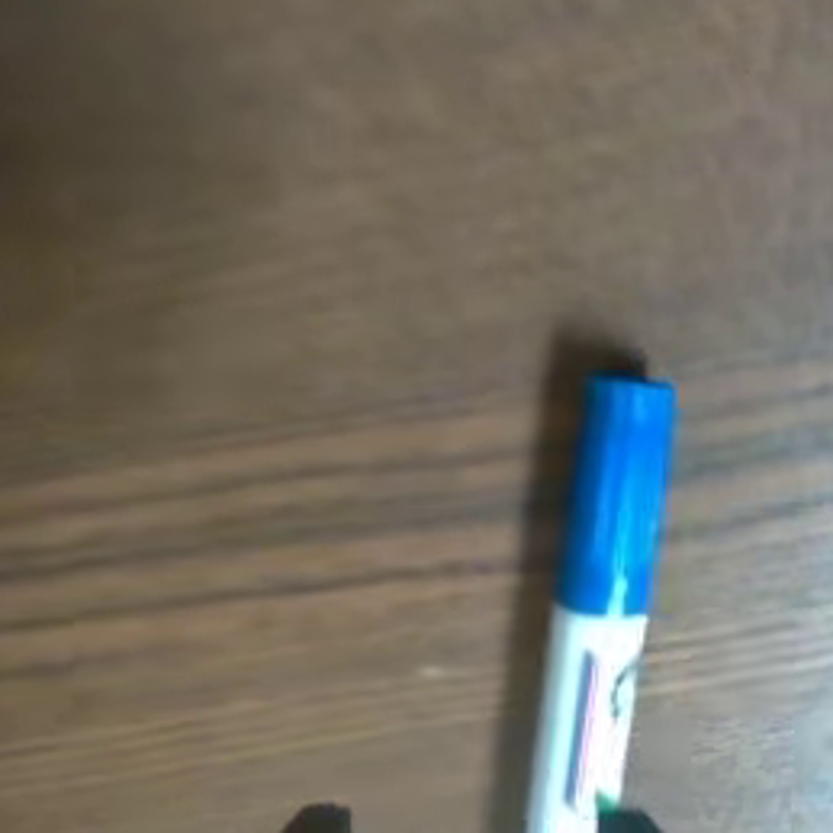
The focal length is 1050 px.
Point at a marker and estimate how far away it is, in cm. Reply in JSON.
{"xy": [625, 439], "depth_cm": 16.8}
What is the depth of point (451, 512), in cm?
18.4
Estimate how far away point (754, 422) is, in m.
0.18
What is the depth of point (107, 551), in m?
0.19
